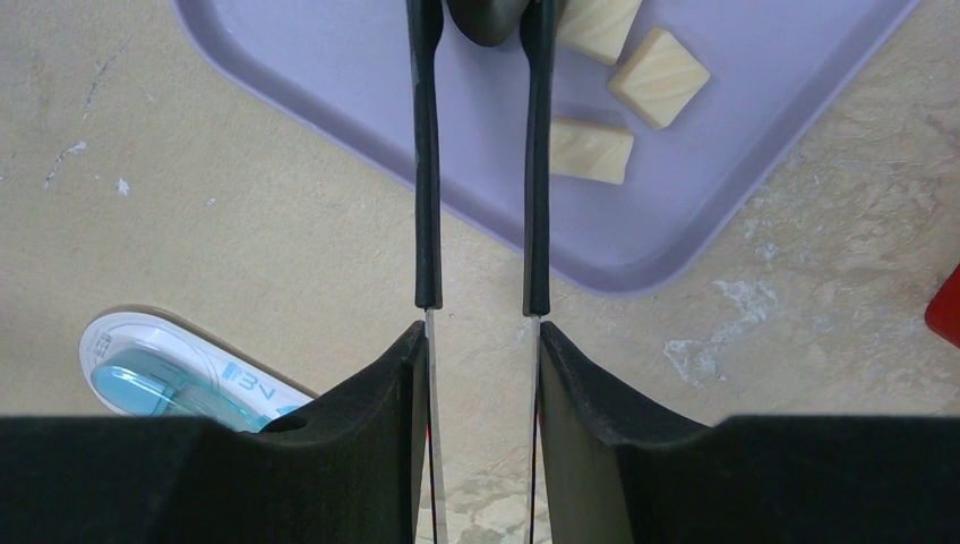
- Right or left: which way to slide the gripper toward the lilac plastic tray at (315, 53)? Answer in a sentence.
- In this image, the lilac plastic tray at (315, 53) sits on the gripper's left.
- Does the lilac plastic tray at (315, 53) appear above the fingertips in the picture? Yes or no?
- Yes.
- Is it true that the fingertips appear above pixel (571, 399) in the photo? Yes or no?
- Yes.
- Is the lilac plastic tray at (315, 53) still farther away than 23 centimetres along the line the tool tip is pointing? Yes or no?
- No.
